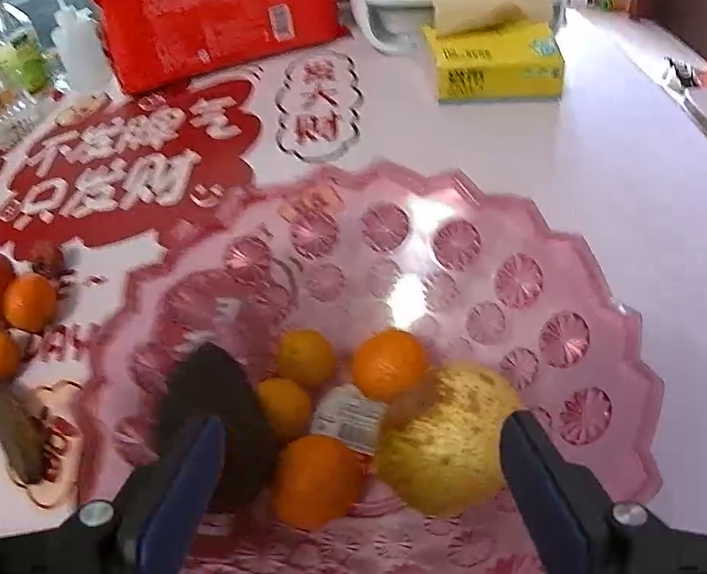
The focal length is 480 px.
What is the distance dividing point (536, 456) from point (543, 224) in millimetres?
177

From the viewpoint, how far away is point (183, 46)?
19.17 inches

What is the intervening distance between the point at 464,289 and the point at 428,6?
1.142ft

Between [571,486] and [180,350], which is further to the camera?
[180,350]

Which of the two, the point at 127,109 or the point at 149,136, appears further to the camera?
the point at 127,109

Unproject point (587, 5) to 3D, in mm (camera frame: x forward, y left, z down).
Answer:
(2442, -1514, -1840)

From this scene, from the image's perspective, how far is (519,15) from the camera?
0.396m

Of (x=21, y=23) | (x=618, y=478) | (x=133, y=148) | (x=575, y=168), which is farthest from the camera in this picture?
(x=21, y=23)

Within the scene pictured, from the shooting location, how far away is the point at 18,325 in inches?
11.39

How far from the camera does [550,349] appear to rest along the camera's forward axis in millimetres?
228

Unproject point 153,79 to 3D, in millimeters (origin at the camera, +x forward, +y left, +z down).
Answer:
(506, 243, -252)

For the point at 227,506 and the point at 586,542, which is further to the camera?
the point at 227,506

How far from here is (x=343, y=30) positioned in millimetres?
556

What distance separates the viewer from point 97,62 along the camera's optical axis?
0.553 meters

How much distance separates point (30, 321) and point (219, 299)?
0.531 ft

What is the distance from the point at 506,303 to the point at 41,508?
0.310 meters

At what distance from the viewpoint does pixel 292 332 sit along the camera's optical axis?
0.258 metres

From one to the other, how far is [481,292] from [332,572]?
16.7 cm

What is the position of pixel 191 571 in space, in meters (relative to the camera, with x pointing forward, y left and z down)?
(0.170, 0.070, 0.122)

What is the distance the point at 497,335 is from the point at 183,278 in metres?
0.177

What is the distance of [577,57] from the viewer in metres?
0.492

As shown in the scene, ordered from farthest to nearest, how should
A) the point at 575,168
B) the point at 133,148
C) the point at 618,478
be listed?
the point at 133,148 → the point at 575,168 → the point at 618,478

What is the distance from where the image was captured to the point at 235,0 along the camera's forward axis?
46.4cm
